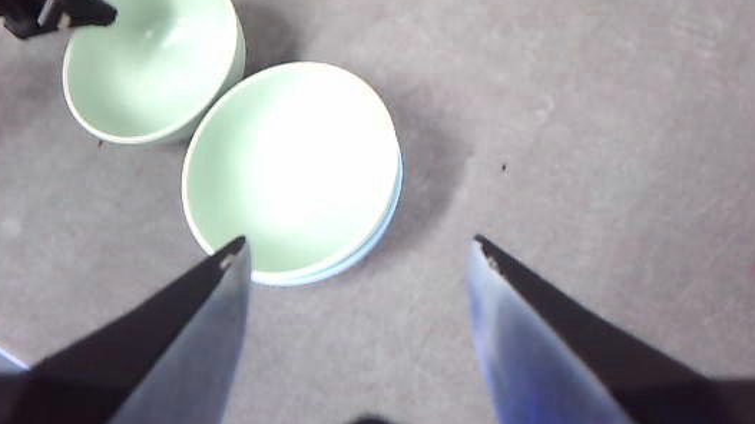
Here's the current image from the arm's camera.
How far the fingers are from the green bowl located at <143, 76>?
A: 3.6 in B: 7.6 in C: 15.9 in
C
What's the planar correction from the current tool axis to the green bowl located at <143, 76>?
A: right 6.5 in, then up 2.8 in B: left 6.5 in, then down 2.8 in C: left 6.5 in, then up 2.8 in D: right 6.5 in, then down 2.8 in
B
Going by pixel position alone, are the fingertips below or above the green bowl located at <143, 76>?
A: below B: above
A
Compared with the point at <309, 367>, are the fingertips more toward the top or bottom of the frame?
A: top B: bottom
A
